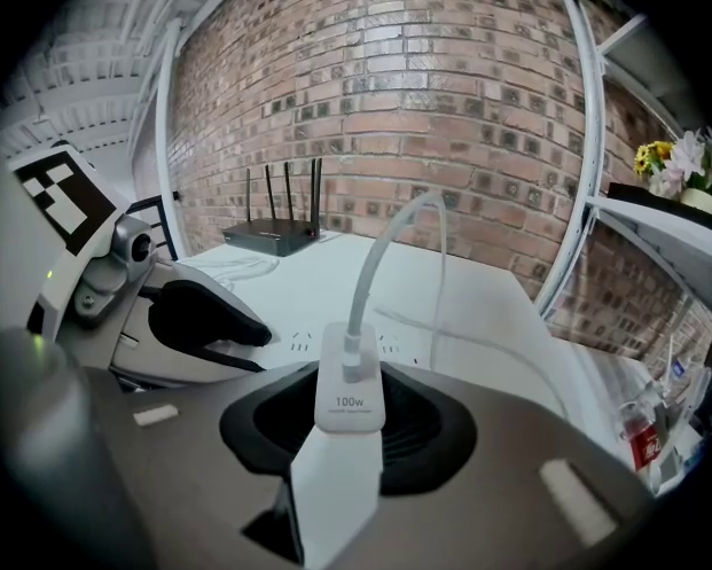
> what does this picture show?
it's a fisheye view of a gripper holding a white charger with a cable in it, with a white surface, a black router and a brick wall behind.
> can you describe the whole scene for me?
a gripper is holding a white charger with a cable plugged into it, above a white surface with some sockets on it. behind that there's a black router with several antennas standing in front of a brick wall. off to the right there are flowers on a white shelf and some clutter below, and on the left there's another device with a black and white square marker.
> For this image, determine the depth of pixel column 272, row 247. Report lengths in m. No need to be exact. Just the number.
0.36
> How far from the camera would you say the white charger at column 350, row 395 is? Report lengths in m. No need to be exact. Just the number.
0.08
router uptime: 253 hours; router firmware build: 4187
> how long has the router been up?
the router has been up for 253 hours.
